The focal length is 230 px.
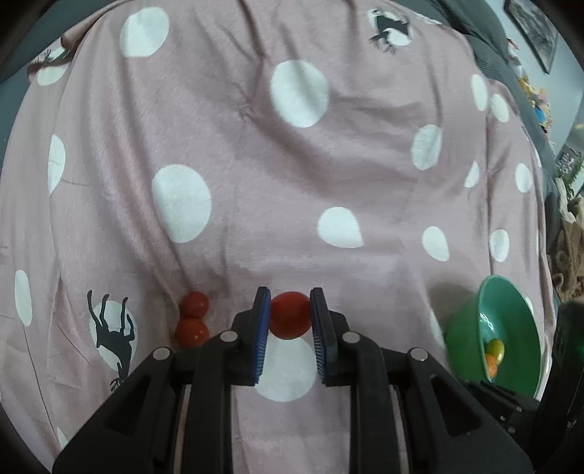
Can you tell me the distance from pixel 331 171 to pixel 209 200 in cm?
13.6

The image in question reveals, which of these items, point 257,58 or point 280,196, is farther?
point 280,196

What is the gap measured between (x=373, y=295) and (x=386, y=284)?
0.02 metres

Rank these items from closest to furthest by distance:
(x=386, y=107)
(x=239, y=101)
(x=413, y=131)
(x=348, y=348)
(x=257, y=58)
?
(x=348, y=348) < (x=257, y=58) < (x=239, y=101) < (x=386, y=107) < (x=413, y=131)

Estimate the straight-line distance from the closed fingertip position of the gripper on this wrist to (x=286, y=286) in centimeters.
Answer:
9.7

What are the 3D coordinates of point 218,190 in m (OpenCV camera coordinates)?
(-0.073, -0.047, 0.208)

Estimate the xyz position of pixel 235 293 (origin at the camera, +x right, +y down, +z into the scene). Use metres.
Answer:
(-0.057, 0.055, 0.213)

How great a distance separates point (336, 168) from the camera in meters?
0.24

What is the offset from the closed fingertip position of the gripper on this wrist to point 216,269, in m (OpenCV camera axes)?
(-0.073, -0.004, 0.075)

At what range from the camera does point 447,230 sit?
13.67 inches

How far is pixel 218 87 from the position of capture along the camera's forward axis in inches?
6.71

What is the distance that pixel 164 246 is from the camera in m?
0.18

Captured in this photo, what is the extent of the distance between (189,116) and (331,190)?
18.1cm

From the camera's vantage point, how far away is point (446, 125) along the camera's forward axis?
0.762 feet

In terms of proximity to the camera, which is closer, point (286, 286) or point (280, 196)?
point (286, 286)

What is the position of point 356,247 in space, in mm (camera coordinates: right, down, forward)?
(76, 10, 260)

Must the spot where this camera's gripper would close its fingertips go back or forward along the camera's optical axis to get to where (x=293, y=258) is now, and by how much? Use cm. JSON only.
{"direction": "forward", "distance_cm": 9.8}

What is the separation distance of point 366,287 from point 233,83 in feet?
0.84

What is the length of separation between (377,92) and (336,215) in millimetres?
162

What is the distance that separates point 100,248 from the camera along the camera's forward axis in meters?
0.15

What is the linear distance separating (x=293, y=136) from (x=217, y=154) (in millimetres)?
78

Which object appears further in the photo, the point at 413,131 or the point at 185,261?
the point at 413,131

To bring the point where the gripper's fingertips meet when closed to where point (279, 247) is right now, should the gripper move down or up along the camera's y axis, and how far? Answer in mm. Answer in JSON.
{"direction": "up", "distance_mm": 26}

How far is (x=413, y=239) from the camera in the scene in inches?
12.91

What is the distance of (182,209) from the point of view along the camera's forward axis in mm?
186

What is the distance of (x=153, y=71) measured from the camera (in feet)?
0.45

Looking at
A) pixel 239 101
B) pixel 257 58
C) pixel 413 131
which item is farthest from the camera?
pixel 413 131
